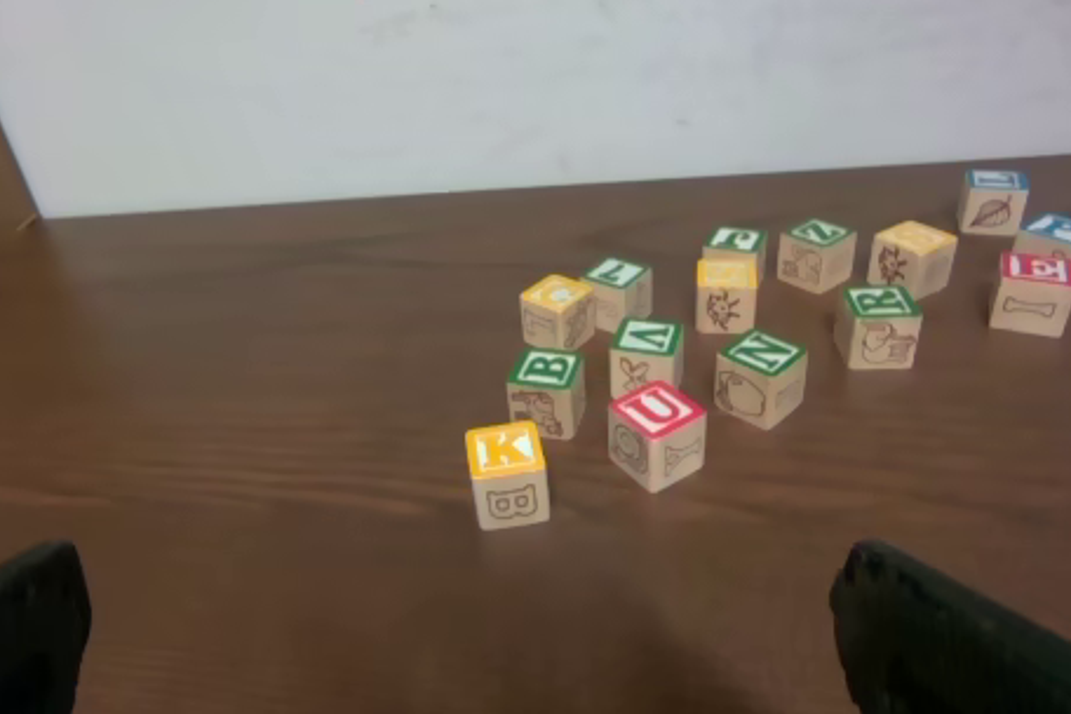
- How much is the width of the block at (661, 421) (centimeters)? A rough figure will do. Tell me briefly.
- A gripper closing on the block at (661, 421) needs an opening of about 4 centimeters.
